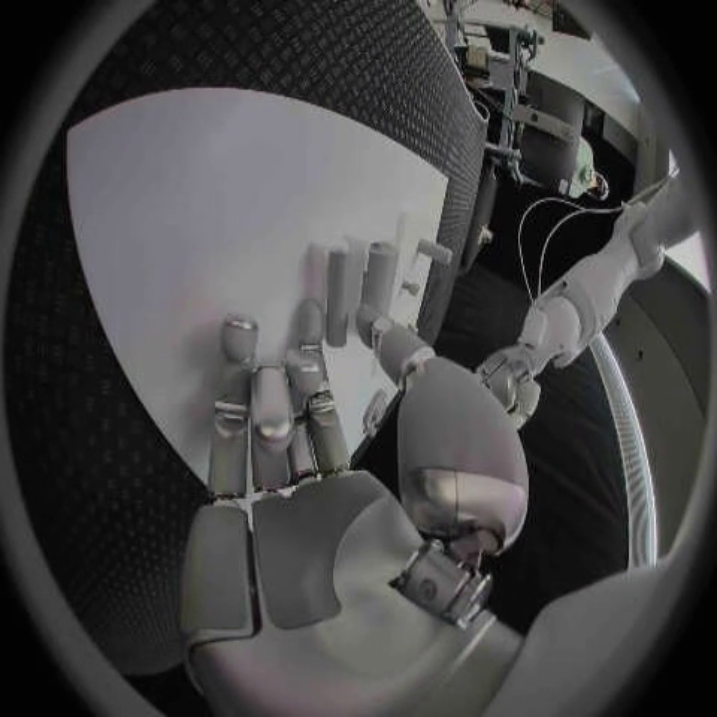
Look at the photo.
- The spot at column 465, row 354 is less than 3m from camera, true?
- yes
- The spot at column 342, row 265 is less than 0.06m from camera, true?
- no
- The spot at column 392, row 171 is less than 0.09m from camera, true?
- no
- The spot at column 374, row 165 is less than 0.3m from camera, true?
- yes
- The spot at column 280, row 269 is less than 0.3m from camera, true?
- yes
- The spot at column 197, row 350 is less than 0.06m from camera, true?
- no
